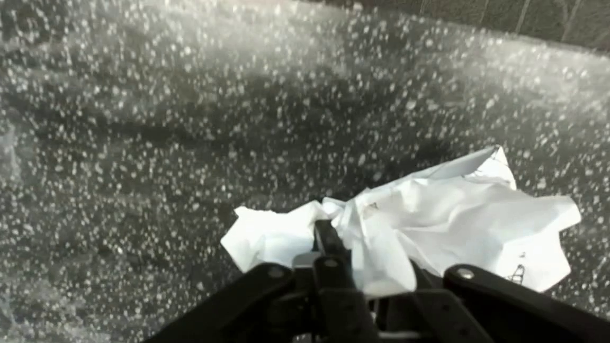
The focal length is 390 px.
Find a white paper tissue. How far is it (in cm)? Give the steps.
Position in the image: (451, 216)
Edges: (230, 229), (579, 216)
Size in pixels = sqrt((579 - 230)^2 + (229 - 216)^2) = 349 px
Real size: about 13.7 cm
Depth = focal length * real size / size in pixels = 390 * 13.7 / 349 = 15.3 cm
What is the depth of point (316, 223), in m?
0.154
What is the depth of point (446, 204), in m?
0.148
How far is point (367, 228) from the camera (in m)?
0.139
